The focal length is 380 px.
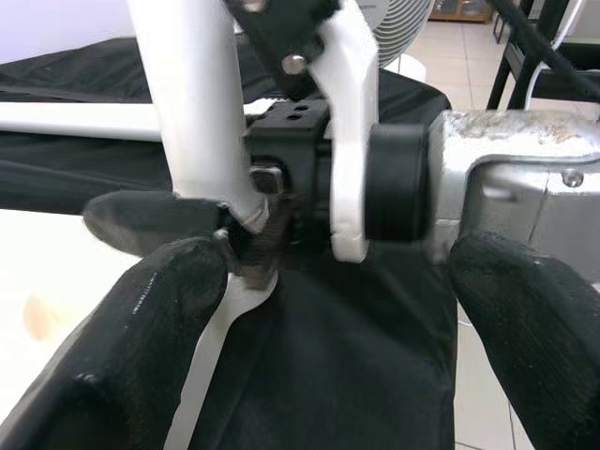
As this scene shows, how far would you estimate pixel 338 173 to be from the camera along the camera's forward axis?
11.5 cm

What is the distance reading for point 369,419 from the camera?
14.3 cm

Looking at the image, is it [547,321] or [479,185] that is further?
[479,185]

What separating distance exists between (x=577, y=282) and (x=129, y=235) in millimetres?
122

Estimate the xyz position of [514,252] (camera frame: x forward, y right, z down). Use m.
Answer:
(0.075, 0.042, 0.005)

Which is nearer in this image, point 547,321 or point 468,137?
point 547,321

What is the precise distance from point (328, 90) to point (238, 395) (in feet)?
0.392

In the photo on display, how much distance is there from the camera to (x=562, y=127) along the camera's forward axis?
4.23 inches

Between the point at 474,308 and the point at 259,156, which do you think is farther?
the point at 259,156

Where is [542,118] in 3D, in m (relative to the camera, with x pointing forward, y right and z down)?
(0.112, 0.072, -0.032)

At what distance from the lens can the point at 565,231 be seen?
10.9 centimetres

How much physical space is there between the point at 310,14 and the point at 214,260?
6.5cm

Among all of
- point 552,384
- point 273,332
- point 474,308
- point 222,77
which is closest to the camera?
point 552,384

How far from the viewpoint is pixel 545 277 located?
0.218 feet

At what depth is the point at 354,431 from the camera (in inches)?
5.52

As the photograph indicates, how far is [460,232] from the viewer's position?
115 millimetres

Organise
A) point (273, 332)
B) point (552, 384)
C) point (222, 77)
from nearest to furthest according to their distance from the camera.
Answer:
point (552, 384) < point (222, 77) < point (273, 332)

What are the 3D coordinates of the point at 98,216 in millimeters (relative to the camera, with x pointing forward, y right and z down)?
(131, -70, -4)

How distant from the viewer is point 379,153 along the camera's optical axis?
11.6 centimetres

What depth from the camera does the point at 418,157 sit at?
4.49 inches

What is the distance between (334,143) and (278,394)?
0.101m

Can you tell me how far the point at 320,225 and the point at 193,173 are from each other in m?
0.046

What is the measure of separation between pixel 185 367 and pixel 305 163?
69 millimetres
